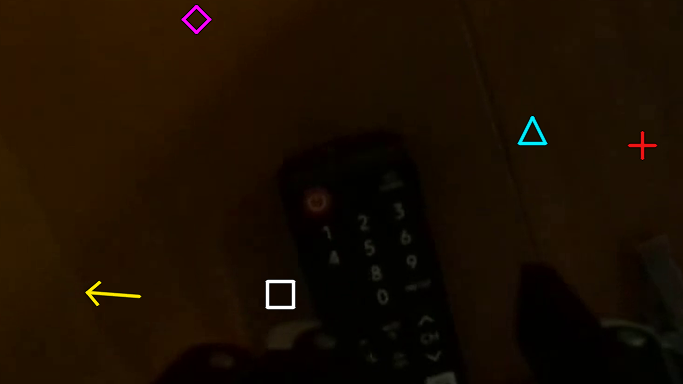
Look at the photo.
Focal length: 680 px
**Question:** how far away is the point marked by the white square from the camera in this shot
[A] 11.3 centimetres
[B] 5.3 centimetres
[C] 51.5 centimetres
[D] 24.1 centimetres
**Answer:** [D]

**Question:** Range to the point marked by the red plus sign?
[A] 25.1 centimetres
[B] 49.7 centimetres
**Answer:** [A]

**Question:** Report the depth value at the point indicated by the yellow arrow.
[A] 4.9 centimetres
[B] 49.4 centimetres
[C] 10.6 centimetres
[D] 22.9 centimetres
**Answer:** [D]

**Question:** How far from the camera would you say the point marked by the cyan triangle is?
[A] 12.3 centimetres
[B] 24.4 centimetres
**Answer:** [B]

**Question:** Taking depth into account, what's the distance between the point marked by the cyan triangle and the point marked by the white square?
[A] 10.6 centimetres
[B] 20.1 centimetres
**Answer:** [A]

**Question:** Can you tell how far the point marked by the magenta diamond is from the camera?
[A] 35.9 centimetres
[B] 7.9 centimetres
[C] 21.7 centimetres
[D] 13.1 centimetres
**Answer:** [C]

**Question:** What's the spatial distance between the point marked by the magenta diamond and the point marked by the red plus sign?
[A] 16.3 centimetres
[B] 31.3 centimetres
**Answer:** [A]

